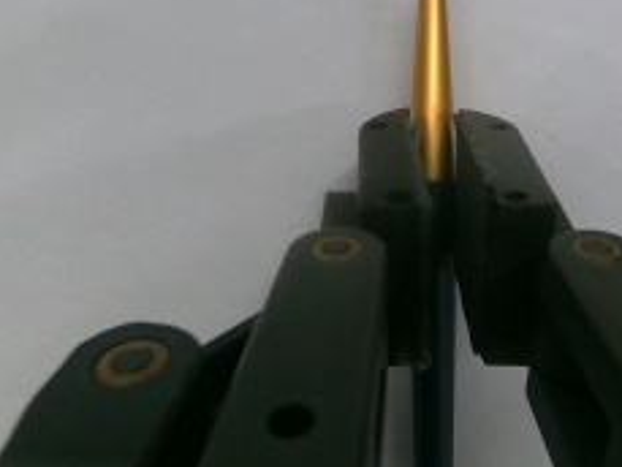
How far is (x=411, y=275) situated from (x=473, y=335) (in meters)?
0.014

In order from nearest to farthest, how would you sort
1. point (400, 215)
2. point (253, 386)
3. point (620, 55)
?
point (253, 386), point (400, 215), point (620, 55)

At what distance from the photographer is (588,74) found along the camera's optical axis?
10.6 centimetres

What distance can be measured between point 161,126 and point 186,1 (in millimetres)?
23

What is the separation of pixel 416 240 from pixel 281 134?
0.133 feet

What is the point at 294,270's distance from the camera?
74 mm

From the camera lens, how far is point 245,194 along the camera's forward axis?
111mm

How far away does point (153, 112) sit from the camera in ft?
0.364

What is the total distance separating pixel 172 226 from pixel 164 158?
12 mm

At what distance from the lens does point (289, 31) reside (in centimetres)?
10.9

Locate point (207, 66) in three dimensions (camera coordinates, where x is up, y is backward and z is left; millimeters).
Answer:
(30, -110, 18)

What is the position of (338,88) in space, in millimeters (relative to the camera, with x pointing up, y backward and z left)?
(27, -109, -5)

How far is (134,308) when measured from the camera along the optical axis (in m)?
0.113

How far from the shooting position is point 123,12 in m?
0.110

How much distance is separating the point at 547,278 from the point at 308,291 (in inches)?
1.22

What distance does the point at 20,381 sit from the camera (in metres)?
0.115

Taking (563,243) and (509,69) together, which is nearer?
(563,243)

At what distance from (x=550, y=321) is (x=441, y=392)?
0.030 meters

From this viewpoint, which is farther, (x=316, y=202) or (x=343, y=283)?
(x=316, y=202)

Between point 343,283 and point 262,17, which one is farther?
point 262,17

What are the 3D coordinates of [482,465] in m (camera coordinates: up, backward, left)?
(-0.045, -0.111, -0.033)

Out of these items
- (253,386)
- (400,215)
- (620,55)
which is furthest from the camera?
(620,55)

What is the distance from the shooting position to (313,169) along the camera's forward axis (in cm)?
11.0
